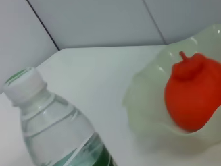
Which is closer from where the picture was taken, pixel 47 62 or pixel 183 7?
pixel 183 7

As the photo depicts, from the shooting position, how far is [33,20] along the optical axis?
1.03m

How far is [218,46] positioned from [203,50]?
0.82 inches

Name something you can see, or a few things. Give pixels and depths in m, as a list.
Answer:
- fruit plate (144, 117): 0.480 m
- bottle (73, 165): 0.360 m
- orange (201, 90): 0.448 m

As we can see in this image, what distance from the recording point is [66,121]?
362 millimetres

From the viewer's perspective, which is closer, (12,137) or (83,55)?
(12,137)

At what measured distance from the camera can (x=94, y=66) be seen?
823mm

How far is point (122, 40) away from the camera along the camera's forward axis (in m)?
0.85

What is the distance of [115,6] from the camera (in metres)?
0.79

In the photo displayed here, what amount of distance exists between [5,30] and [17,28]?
0.03 m

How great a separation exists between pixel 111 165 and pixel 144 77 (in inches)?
7.07

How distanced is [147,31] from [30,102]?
1.495ft

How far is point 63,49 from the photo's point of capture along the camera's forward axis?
1037 mm

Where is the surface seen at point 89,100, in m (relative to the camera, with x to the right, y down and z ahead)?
(-0.035, 0.029, 0.698)

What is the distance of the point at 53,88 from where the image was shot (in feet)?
2.74

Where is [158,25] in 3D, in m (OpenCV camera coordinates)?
(0.087, -0.105, 0.735)

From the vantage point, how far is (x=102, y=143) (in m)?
0.39

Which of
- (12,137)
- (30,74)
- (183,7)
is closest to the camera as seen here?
(30,74)
